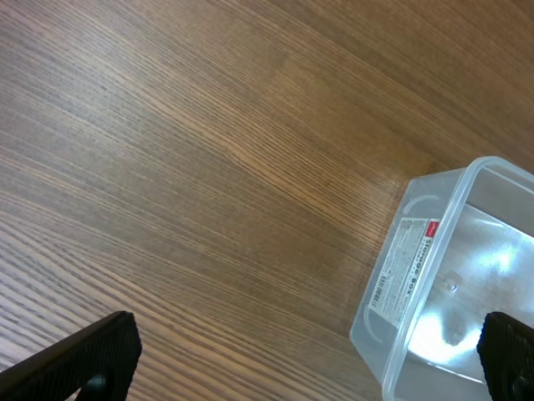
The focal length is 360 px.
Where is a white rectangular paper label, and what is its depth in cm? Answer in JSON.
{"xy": [408, 250], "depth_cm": 27.3}
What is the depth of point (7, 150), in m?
0.254
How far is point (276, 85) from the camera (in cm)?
30.3
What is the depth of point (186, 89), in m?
0.285
